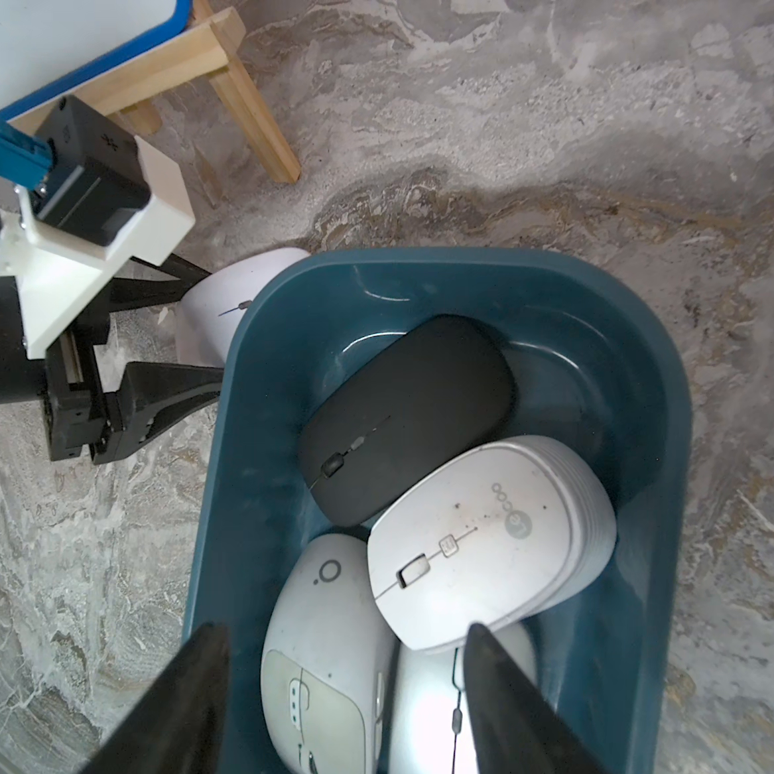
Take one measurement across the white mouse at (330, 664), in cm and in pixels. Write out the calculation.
True span ≈ 6.1 cm
Opposite edges: (262, 654), (389, 673)
Span in the image = sqrt((389 - 262)^2 + (673 - 654)^2) = 128 px
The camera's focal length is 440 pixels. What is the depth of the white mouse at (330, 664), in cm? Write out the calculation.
Distance = focal length * true span / span in the image = 440 * 6.1 / 128 = 21.0 cm
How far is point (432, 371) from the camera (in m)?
0.20
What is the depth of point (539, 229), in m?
0.21
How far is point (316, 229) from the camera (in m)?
0.26
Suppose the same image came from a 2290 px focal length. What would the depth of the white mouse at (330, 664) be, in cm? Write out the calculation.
Distance = focal length * true span / span in the image = 2290 * 6.1 / 128 = 109.1 cm
